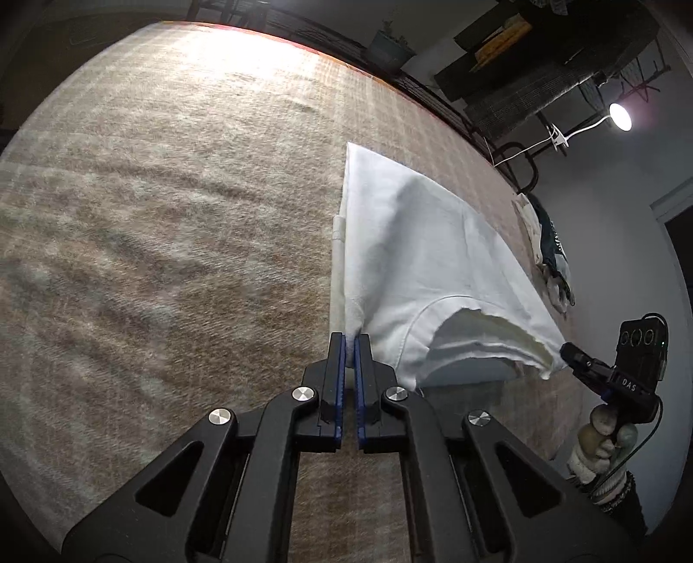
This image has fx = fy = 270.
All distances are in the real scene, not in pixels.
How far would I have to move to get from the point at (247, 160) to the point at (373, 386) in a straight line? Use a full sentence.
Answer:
Between the point at (247, 160) and the point at (373, 386), the distance is 18.5 cm.
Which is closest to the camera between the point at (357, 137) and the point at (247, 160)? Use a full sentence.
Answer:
Between the point at (357, 137) and the point at (247, 160), the one that comes first in depth is the point at (247, 160).
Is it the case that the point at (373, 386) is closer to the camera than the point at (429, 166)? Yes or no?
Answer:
yes
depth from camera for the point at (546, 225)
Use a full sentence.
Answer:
The distance from the camera to the point at (546, 225) is 45.7 cm.
